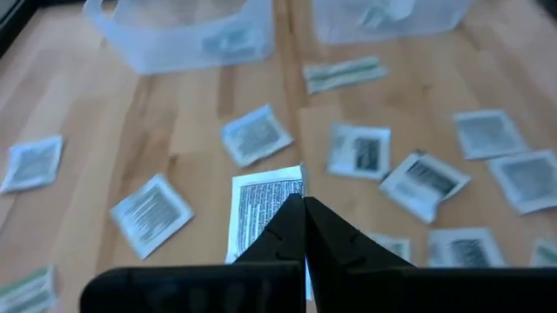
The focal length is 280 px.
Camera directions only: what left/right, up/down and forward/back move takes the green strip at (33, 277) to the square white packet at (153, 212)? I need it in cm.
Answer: right: 9, up: 5, forward: 2
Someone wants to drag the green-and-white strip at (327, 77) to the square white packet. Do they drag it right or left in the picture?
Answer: left
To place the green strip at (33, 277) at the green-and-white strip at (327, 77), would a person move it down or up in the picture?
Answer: up
